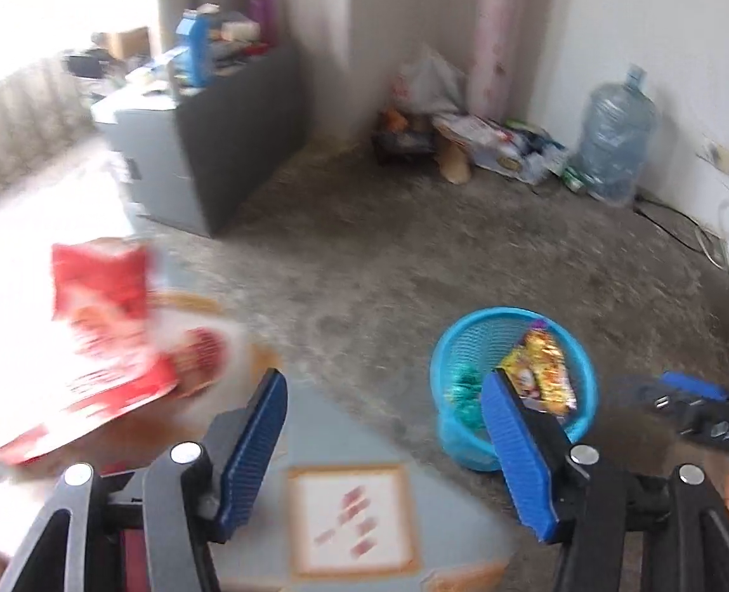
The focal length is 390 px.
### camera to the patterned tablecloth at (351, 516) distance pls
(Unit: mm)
About 190mm.

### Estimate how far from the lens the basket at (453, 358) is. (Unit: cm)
About 60.4cm.

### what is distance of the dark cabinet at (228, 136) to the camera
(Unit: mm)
About 932mm.

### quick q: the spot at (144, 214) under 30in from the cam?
No.

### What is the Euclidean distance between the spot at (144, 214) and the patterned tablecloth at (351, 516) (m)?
About 1.179m.

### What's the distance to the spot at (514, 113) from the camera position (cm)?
About 142.1cm.

